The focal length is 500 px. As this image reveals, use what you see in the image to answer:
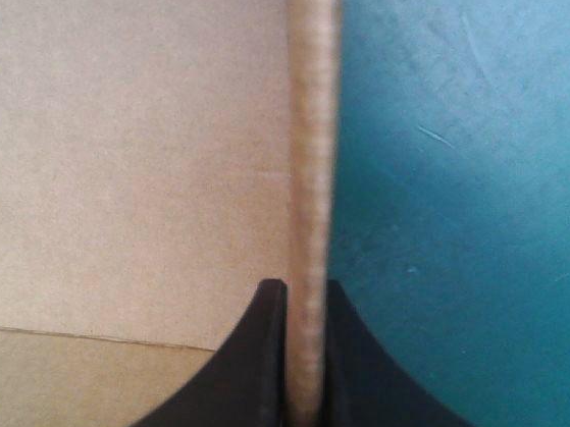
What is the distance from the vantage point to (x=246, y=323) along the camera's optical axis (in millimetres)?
97

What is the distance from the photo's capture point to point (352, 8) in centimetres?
15.0

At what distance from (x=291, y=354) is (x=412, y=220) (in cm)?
9.0

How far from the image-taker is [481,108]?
0.154m

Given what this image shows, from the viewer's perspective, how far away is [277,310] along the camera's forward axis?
4.02 inches

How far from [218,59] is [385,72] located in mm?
53

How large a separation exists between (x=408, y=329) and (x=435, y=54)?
9.6 cm

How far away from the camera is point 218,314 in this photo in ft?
0.618

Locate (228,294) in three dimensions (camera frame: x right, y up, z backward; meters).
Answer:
(-0.020, -0.029, -0.185)

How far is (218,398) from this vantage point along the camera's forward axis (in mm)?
73

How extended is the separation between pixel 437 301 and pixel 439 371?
28 mm

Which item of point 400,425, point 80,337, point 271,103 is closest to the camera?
point 400,425

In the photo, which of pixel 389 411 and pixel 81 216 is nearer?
pixel 389 411

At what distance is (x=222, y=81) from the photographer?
161 mm

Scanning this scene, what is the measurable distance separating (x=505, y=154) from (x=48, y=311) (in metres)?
0.173

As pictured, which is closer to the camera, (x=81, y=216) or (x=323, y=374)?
(x=323, y=374)

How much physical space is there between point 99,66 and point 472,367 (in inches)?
6.51

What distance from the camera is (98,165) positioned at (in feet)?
0.576

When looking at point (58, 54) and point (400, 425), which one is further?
point (58, 54)

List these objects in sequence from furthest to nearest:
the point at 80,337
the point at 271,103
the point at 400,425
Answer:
the point at 80,337 > the point at 271,103 > the point at 400,425

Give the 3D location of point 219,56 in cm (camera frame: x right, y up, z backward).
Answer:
(-2.1, 5.0, -15.8)

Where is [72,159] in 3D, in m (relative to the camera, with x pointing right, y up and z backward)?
(-0.073, 0.019, -0.176)

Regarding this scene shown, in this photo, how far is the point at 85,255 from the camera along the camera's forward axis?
18.7 centimetres
